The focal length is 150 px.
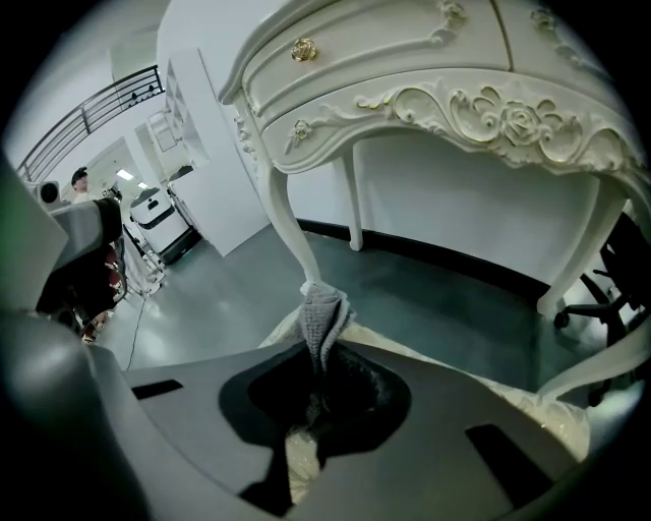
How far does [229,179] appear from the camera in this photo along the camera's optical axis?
3.570 ft

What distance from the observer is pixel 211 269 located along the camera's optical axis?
1.189 m

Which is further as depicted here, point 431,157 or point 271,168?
point 431,157

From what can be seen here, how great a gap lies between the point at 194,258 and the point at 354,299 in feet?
6.069

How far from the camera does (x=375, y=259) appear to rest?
763mm

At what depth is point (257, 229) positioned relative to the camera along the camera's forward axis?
1.400 meters

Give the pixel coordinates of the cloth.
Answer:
(323,304)

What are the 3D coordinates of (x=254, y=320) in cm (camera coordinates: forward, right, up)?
(71.2, -35.0, -29.2)

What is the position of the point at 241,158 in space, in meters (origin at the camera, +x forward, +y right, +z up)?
(1.081, -0.709, 0.896)

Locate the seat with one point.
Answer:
[554,417]

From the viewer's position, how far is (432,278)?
1.941ft

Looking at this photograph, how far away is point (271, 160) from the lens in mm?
298

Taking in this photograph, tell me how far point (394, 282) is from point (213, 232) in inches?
54.61

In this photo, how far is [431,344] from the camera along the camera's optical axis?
432 millimetres

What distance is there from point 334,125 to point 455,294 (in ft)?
2.283

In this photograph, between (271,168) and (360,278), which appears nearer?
(271,168)

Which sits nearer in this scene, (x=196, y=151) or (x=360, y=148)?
(x=360, y=148)

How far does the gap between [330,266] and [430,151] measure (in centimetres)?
67.6

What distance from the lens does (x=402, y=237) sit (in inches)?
26.53
